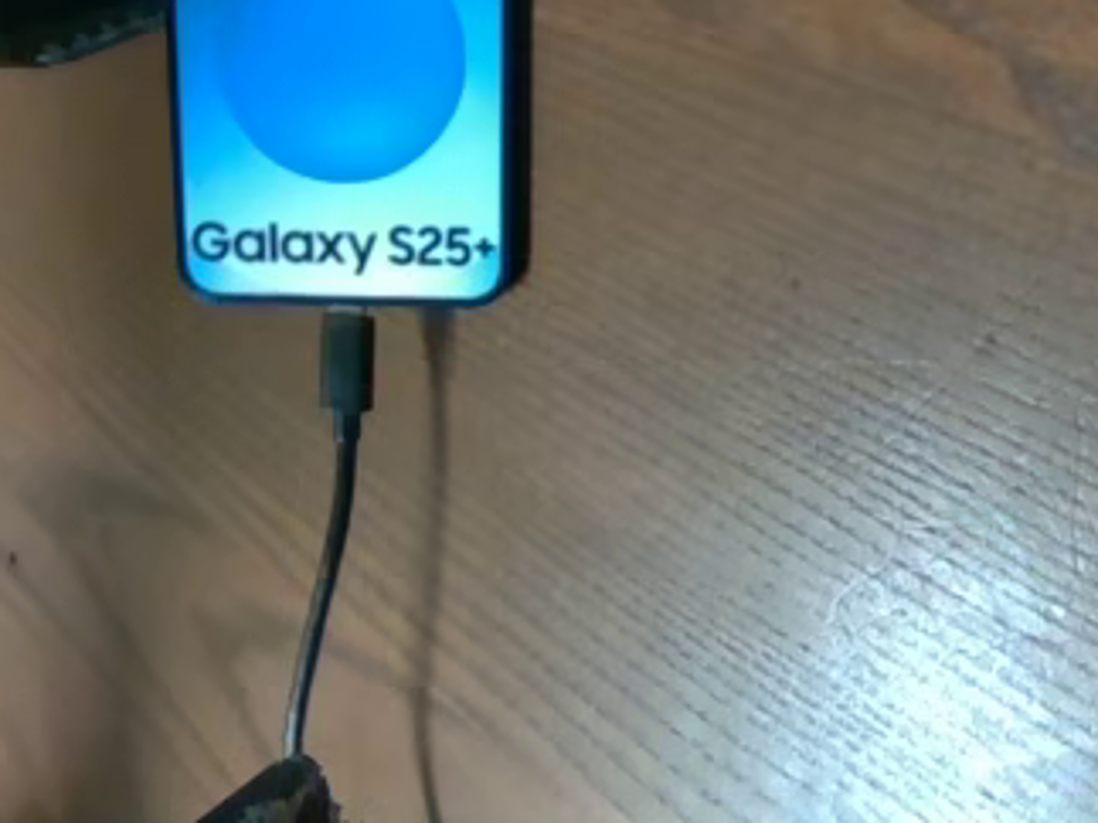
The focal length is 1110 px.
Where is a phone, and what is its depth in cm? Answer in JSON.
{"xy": [348, 52], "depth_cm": 24.9}
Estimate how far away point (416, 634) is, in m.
0.288
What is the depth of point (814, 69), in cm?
21.2
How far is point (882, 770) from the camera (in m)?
0.223
